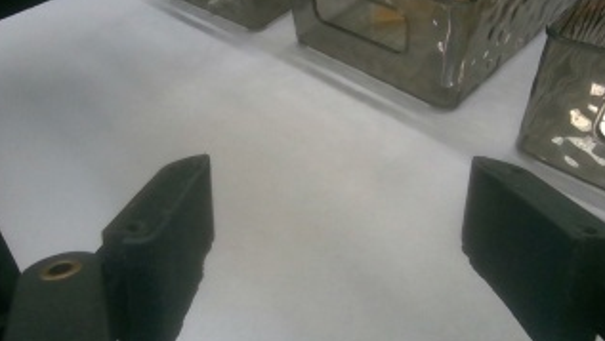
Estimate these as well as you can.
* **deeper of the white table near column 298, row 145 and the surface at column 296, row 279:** the white table near column 298, row 145
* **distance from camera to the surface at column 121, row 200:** 10.0 in
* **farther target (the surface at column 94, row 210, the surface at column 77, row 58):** the surface at column 77, row 58
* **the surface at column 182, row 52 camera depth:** 14.2 in
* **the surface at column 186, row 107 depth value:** 12.2 in
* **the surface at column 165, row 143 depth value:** 11.2 in
